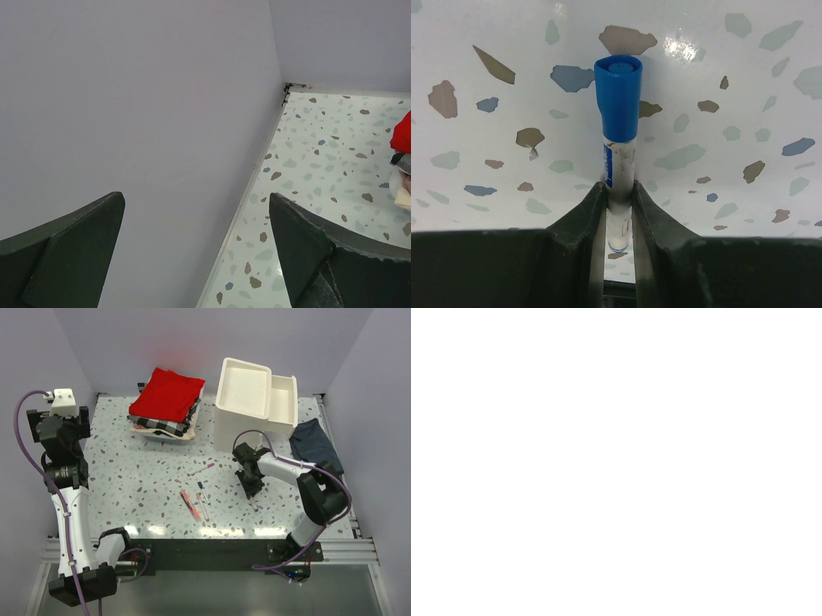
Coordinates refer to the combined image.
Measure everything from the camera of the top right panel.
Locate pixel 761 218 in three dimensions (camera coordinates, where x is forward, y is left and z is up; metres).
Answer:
(0.185, -0.103, -0.045)

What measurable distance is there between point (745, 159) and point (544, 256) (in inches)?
5.21

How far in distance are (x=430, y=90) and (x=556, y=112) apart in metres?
0.054

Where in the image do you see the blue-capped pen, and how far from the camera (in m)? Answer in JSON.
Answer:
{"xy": [618, 102], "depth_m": 0.094}

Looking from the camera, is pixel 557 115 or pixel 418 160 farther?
pixel 418 160

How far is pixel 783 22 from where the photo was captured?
0.090 meters

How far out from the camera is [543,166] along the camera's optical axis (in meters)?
0.143

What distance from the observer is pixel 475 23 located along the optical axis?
3.52 inches

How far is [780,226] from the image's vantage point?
0.634 feet

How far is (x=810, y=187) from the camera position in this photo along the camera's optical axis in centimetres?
15.9

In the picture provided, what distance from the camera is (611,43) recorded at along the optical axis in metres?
0.095

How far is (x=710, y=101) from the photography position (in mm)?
113

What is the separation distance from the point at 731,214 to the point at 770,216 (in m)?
0.030

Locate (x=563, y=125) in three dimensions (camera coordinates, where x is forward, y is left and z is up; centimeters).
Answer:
(12.2, 2.8, 1.6)

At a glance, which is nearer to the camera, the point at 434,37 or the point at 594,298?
the point at 594,298

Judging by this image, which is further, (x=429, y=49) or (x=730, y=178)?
(x=730, y=178)

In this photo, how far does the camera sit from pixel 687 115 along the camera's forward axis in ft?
0.388
